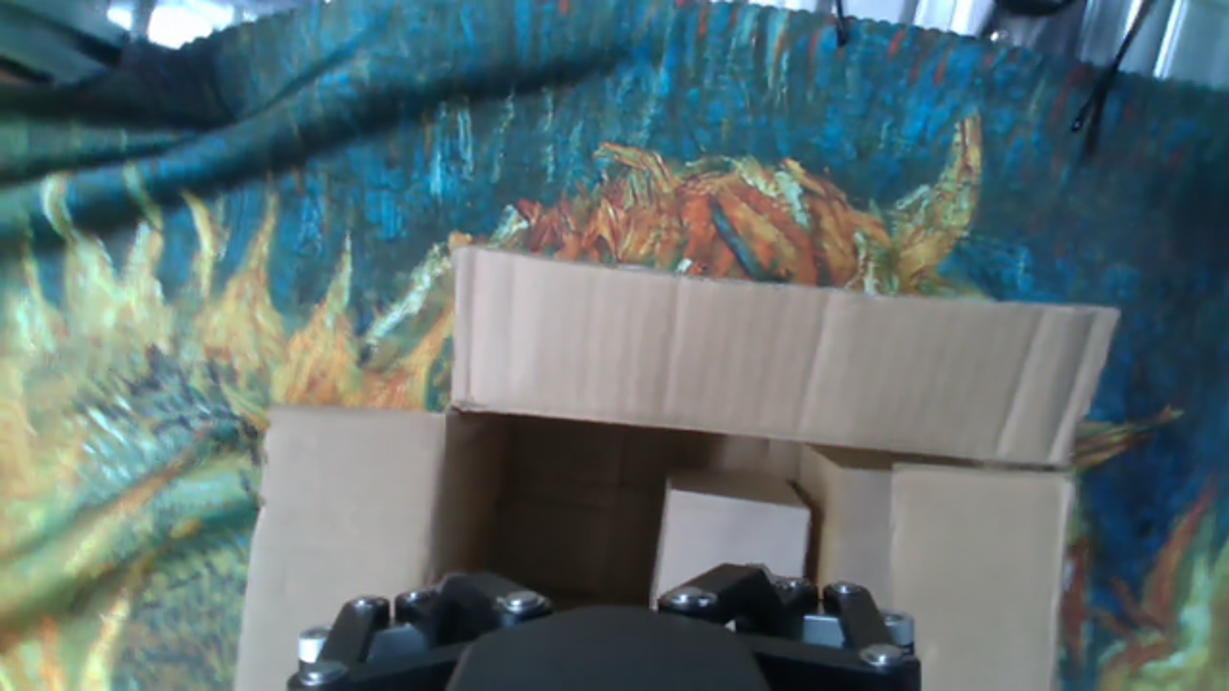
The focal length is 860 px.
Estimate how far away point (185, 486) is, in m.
0.411
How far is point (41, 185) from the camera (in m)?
0.401
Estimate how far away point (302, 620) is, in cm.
28.0
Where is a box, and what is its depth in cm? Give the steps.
Pixel: (638, 375)
Endpoints: (267, 469), (1064, 469)
Apparent size = 1064 - 267 = 797 px
Physical size: about 25.7 cm
Depth = focal length * physical size / apparent size = 860 * 25.7 / 797 = 27.7 cm
